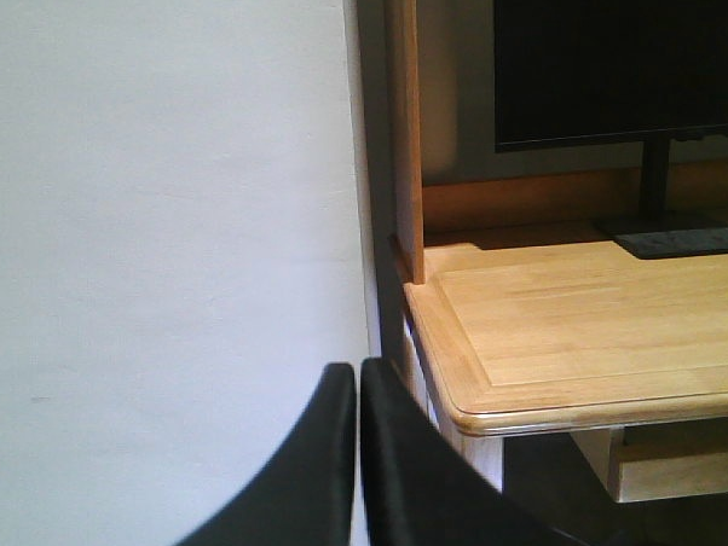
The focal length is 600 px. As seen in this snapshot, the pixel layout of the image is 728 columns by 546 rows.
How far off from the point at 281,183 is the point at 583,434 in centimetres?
43.6

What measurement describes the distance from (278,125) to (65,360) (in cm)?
42.6

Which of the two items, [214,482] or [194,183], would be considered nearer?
[194,183]

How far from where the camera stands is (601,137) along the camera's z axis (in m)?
0.81

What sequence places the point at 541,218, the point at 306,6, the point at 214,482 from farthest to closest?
the point at 541,218 > the point at 214,482 > the point at 306,6

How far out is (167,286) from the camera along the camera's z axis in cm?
77.9

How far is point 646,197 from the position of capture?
0.95 meters

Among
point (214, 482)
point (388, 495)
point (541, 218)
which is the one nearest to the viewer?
point (388, 495)

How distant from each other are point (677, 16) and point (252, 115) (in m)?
0.54

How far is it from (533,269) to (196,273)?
1.458 ft

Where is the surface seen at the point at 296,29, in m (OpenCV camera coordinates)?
(-0.076, -0.277, 0.674)

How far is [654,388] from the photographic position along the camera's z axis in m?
0.53

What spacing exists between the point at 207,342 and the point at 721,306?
61.7 centimetres

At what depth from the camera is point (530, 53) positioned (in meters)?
0.76

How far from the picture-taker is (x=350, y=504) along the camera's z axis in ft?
0.24

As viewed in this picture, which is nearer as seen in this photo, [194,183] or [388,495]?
[388,495]

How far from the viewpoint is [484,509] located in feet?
0.23

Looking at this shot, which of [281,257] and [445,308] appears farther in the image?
[281,257]

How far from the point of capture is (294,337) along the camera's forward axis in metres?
0.82

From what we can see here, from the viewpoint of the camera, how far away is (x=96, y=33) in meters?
0.66

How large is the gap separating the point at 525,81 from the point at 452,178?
25.9cm

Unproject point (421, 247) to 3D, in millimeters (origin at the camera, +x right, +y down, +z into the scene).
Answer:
(75, -34, 782)

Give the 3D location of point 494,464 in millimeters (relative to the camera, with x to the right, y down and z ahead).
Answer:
(115, 169, 543)
